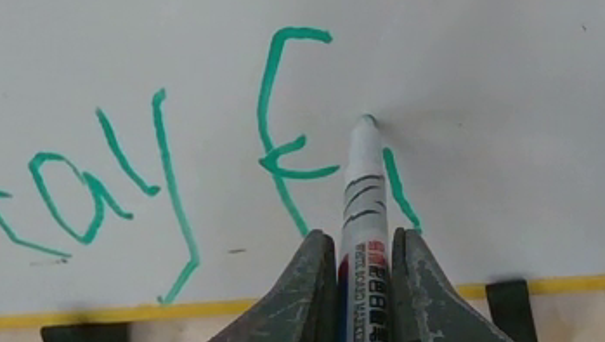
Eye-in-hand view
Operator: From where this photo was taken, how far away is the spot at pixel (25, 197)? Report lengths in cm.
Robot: 25.5
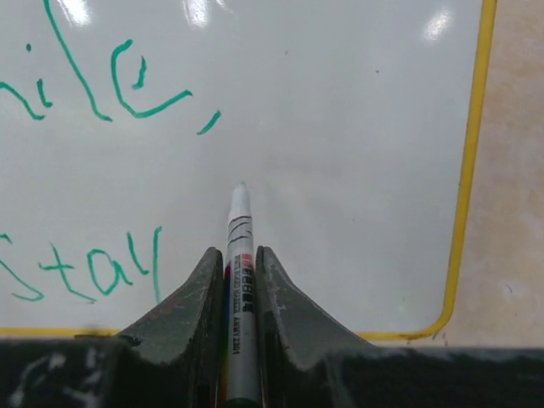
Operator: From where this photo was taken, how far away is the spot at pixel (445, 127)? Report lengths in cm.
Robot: 22.7
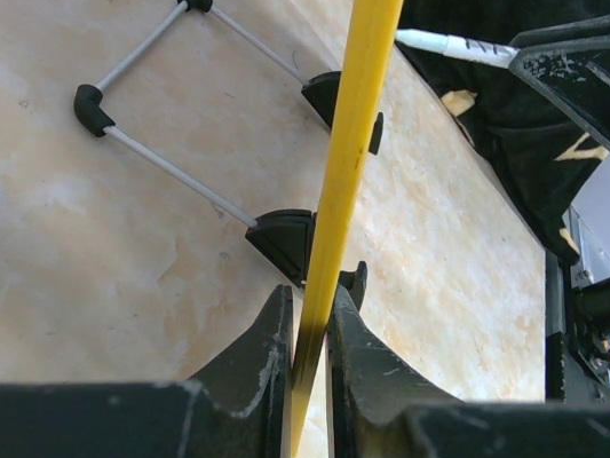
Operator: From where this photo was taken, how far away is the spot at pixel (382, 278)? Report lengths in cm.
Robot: 33.7
